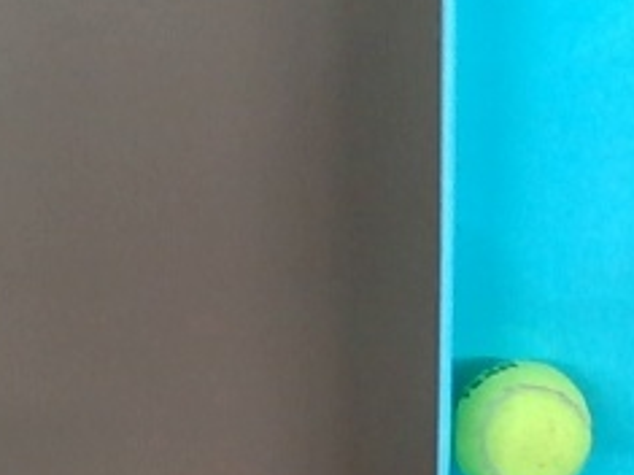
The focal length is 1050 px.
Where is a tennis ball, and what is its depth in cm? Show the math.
Pixel: (524, 425)
Edge pixels: (454, 431), (592, 431)
Span in pixels = 592 - 454 = 138 px
True span: about 6.4 cm
Distance from the camera = focal length * true span / span in pixels = 1050 * 6.4 / 138 = 48.7 cm
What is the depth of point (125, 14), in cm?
48.0
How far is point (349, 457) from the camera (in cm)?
53.9
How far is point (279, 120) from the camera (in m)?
0.493
